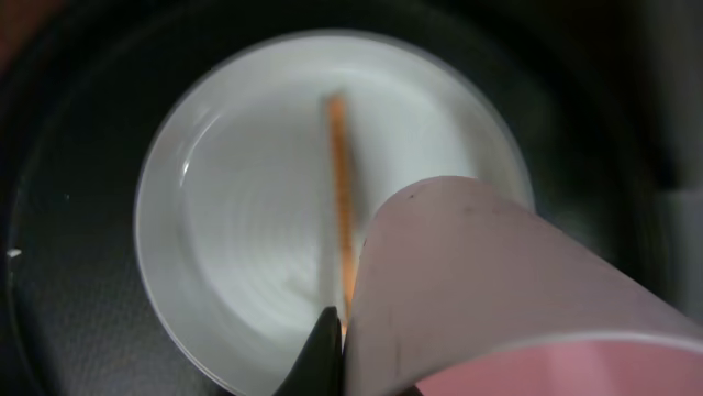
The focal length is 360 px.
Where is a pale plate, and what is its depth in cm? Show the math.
Position in the image: (235, 229)
Edges: (150, 298), (459, 76)
Size in pixels = √((459 - 150)² + (298 - 76)²) = 380 px
True size ≈ 18.1 cm
Depth = focal length · true size / size in pixels = 360 · 18.1 / 380 = 17.1 cm
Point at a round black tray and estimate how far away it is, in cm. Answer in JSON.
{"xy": [101, 76], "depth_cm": 17.9}
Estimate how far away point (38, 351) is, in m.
0.202
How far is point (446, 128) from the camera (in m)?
0.176
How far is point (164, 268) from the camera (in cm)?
18.0
